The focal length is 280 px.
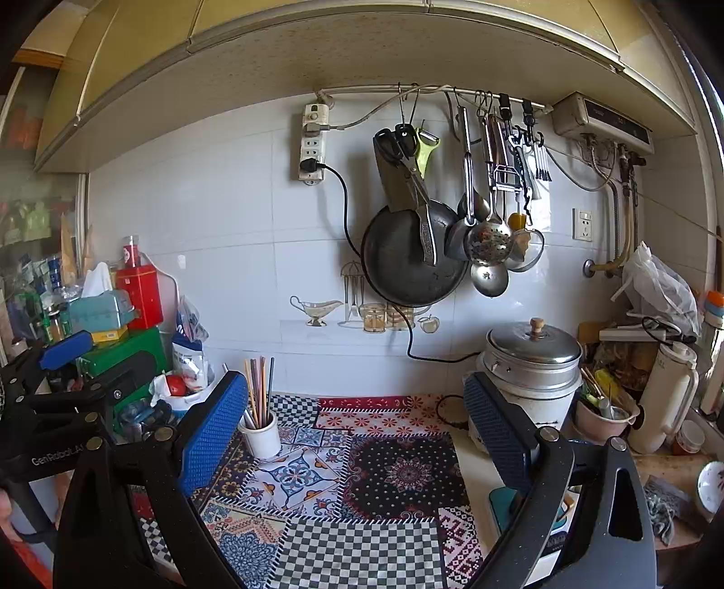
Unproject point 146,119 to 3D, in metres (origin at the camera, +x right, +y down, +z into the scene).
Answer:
(-0.549, -0.475, 0.466)

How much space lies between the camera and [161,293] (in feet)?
2.41

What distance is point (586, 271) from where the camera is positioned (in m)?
0.59

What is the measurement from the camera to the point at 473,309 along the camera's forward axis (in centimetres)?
65.3

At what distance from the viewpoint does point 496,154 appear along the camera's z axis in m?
0.47

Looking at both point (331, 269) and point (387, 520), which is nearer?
point (387, 520)

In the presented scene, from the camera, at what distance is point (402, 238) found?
1.778 feet

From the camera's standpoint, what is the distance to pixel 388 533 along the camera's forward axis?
360 mm

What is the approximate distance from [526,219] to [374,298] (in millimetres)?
399

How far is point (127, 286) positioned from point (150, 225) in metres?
0.20

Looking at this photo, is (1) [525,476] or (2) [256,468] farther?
(2) [256,468]

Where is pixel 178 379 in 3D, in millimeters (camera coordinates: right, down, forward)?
(-482, 222, 639)

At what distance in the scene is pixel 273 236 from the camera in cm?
65.9

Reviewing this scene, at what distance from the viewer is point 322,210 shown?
0.63 m

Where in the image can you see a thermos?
[665, 403]

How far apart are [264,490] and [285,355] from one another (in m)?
0.37

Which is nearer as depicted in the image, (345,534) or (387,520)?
(345,534)

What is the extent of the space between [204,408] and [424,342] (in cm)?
64.7
